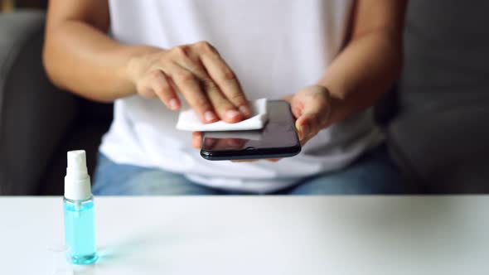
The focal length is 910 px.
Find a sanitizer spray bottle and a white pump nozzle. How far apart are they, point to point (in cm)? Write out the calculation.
Sanitizer spray bottle: pixel (79, 211), depth ≈ 82.4 cm
White pump nozzle: pixel (77, 177), depth ≈ 80.8 cm
Difference in the image plane ≈ 3.1 cm
Depth difference = 82.4 - 80.8 = 1.6 cm
Total distance = sqrt(difference in the image plane^2 + depth difference^2) = sqrt(3.1^2 + 1.6^2) = 3.5 cm
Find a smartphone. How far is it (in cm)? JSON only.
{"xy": [255, 140], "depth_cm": 86.1}
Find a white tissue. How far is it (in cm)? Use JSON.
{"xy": [244, 125], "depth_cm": 88.9}
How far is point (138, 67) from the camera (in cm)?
98.9
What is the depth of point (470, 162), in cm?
138.7
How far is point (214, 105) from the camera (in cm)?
93.0
